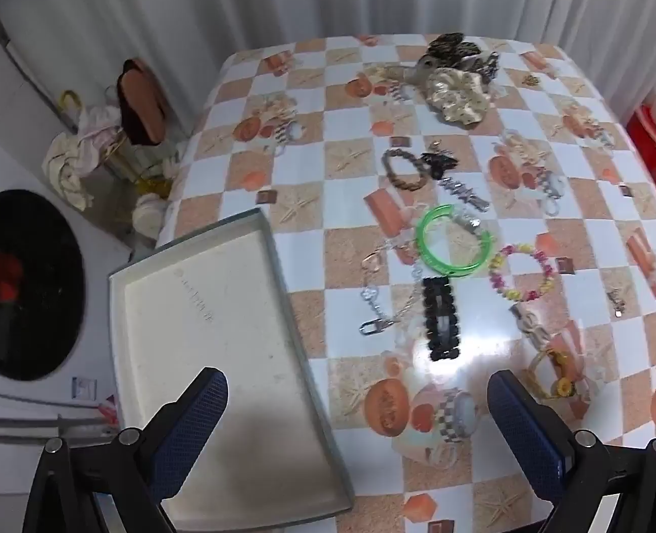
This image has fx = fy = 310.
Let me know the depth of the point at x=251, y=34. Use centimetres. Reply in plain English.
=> Relative to the camera, the point at x=251, y=34 sits at a depth of 63.0 cm.
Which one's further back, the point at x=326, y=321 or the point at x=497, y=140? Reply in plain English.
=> Of the point at x=326, y=321 and the point at x=497, y=140, the more remote from the camera is the point at x=497, y=140.
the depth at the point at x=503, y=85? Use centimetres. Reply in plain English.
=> The picture puts the point at x=503, y=85 at a depth of 39.6 cm.
